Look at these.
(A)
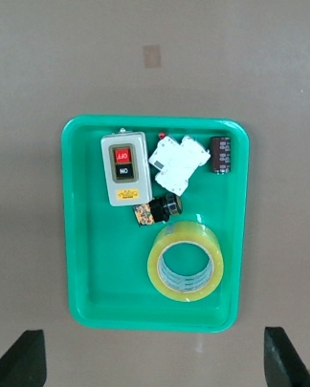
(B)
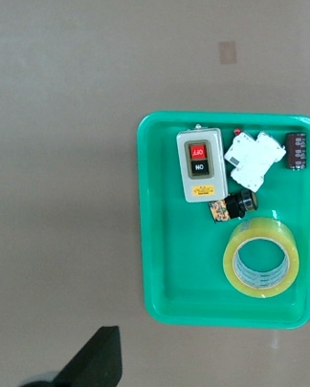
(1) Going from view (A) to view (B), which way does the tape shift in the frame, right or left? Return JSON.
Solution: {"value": "right"}
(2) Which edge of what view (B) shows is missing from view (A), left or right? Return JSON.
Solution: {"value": "left"}
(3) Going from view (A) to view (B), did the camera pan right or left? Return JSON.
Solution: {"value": "left"}
